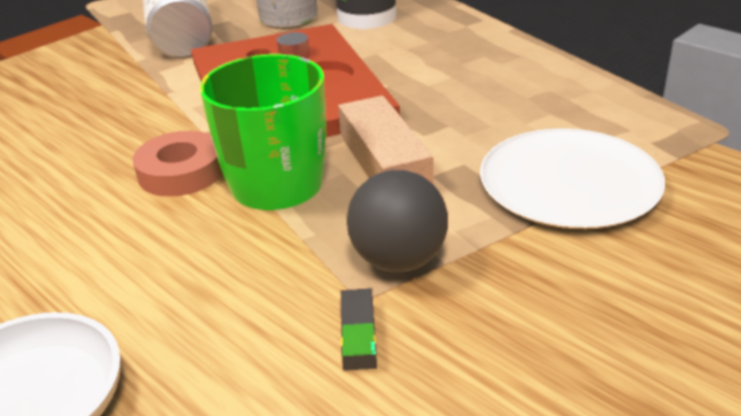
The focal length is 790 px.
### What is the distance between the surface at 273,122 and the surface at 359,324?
15.6 cm

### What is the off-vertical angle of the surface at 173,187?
0 deg

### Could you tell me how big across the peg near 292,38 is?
3.0 cm

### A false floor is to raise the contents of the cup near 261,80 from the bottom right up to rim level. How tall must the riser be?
8.4 cm

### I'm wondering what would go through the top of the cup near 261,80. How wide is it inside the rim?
8.3 cm

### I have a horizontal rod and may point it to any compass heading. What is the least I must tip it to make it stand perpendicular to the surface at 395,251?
0 deg

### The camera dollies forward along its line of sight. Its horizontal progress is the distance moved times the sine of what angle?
55 deg

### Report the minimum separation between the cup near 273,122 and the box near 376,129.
2.7 cm

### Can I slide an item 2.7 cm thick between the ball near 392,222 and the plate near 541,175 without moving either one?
Yep

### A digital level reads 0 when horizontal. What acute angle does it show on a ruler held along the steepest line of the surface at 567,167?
0 deg

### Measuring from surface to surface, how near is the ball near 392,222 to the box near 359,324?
1.6 cm

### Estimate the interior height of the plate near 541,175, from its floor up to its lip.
0.8 cm

